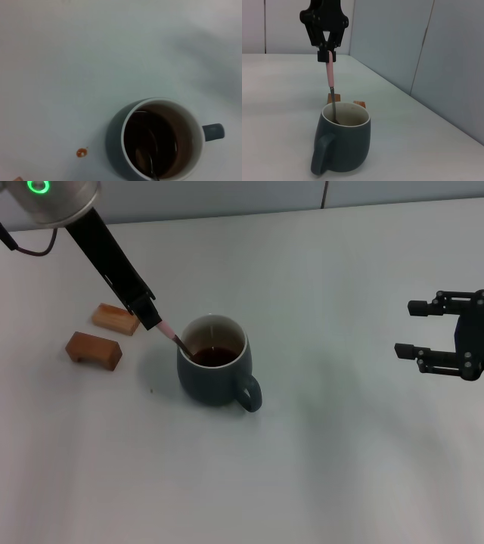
What's the camera's distance to the white bench at column 56, row 64 (millimeters)? Reply in plain English.
=> As far as I can tell, the white bench at column 56, row 64 is 343 millimetres from the camera.
What's the camera's distance to the small orange-brown drop at column 82, row 153 (millimeters)? Reply in plain English.
=> As far as I can tell, the small orange-brown drop at column 82, row 153 is 324 millimetres from the camera.
What's the camera's distance to point column 193, row 149 (millimeters)? Reply in plain English.
=> As far as I can tell, point column 193, row 149 is 277 millimetres from the camera.
What's the camera's distance to point column 84, row 164 (millimeters)? Reply in plain English.
=> As far as I can tell, point column 84, row 164 is 321 millimetres from the camera.
What's the camera's distance to point column 155, row 33 (millimeters)? Reply in plain English.
=> As far as I can tell, point column 155, row 33 is 377 millimetres from the camera.
What's the camera's distance to point column 6, row 114 (millimeters)? Reply in plain English.
=> As far as I can tell, point column 6, row 114 is 319 millimetres from the camera.
Report the depth value at point column 178, row 157. Use millimeters. Reply in plain English.
=> The depth of point column 178, row 157 is 311 millimetres.
How far is the small orange-brown drop at column 82, row 153 to the white bench at column 56, row 64 (millimeters)? Reply in plain English.
=> Going straight from the small orange-brown drop at column 82, row 153 to the white bench at column 56, row 64 covers 112 millimetres.
